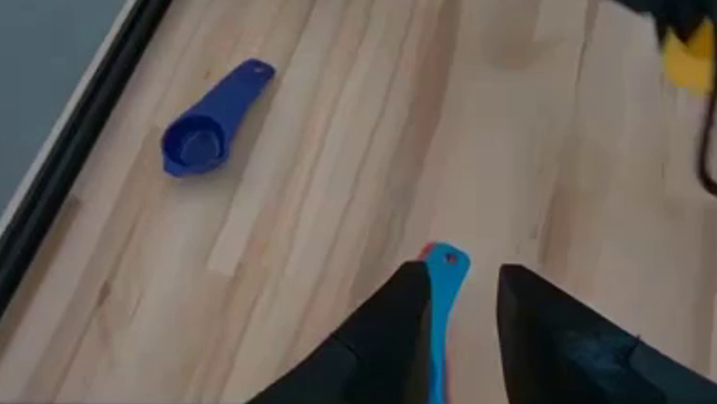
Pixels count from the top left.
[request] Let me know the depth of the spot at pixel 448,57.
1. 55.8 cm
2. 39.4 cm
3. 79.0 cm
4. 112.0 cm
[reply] 1
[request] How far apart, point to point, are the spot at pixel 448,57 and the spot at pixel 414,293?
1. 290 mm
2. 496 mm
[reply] 2
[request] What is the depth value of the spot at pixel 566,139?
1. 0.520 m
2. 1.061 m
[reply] 1
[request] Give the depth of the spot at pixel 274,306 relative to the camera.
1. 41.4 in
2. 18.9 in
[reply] 2
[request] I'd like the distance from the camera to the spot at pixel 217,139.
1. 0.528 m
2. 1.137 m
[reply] 1
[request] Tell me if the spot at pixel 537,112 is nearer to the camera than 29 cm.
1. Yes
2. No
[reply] 2
